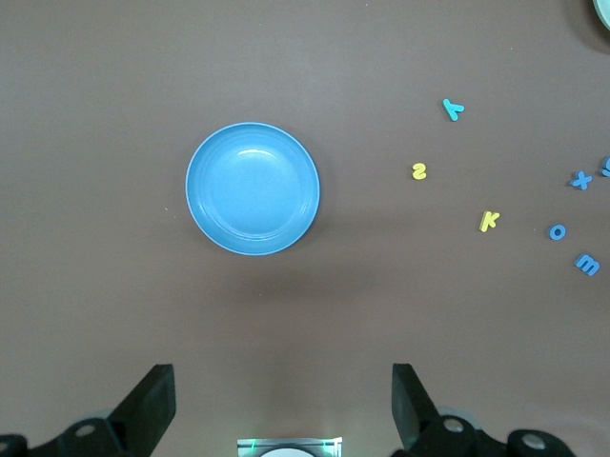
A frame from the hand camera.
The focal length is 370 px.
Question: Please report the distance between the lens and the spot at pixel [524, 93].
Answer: 54.1 cm

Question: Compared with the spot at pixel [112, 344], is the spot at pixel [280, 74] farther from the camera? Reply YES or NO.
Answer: NO

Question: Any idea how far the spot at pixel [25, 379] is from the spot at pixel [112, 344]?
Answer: 17.5 cm

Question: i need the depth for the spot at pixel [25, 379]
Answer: 64.4 cm

